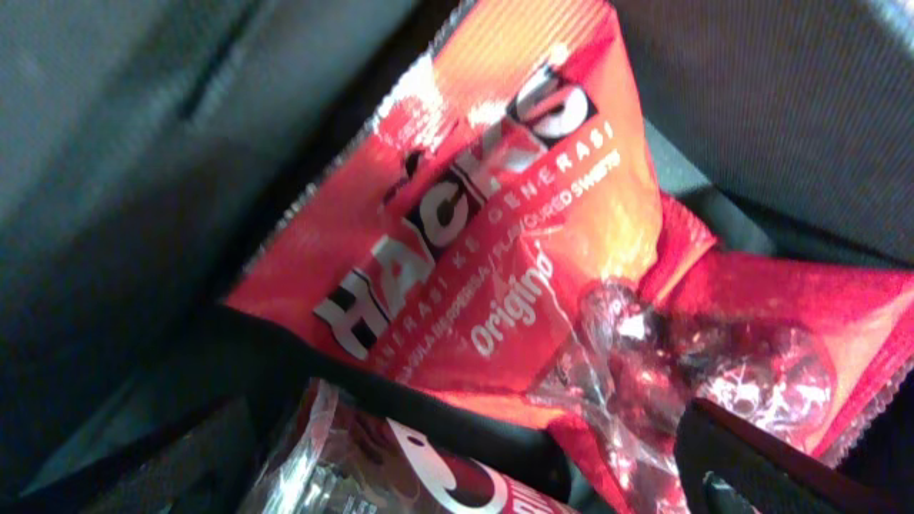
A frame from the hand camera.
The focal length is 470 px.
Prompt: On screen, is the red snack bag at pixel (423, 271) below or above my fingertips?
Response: Above.

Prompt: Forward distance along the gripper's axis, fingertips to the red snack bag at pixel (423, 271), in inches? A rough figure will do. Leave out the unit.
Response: 1

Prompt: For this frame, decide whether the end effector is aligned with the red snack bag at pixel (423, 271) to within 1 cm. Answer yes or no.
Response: No.

